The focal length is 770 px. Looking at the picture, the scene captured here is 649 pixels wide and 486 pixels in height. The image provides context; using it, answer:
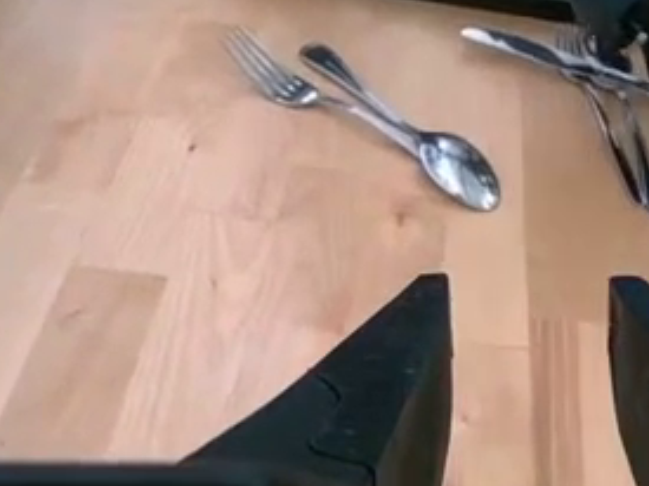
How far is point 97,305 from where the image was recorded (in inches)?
15.46

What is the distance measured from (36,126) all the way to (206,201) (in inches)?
4.47

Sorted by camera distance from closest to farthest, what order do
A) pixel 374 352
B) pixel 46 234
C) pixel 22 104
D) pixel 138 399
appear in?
1. pixel 374 352
2. pixel 138 399
3. pixel 46 234
4. pixel 22 104

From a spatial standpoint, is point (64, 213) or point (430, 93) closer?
point (64, 213)

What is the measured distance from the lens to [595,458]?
345 millimetres

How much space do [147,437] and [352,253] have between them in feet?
0.444

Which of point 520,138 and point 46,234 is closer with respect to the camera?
point 46,234

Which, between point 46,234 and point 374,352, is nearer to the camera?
point 374,352

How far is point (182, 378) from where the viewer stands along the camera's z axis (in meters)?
0.370

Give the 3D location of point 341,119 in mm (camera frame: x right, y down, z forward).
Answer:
(12, -78, 483)

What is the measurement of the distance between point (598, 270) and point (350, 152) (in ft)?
0.532

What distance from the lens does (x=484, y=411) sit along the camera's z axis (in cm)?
36.0

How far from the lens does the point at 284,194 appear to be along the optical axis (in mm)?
442

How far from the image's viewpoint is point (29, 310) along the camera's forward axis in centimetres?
39.1

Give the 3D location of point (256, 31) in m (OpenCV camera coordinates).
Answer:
(-0.045, -0.145, 0.533)

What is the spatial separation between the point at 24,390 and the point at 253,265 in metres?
0.115

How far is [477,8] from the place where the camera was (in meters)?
0.562

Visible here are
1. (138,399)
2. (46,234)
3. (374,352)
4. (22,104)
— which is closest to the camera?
(374,352)

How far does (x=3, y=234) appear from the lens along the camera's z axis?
16.45 inches

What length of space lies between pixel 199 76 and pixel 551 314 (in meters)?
0.267

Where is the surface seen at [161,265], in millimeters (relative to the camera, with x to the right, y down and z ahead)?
(-80, 10, 409)

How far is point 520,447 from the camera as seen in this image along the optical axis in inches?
13.75

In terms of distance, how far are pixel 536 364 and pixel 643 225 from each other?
0.126m
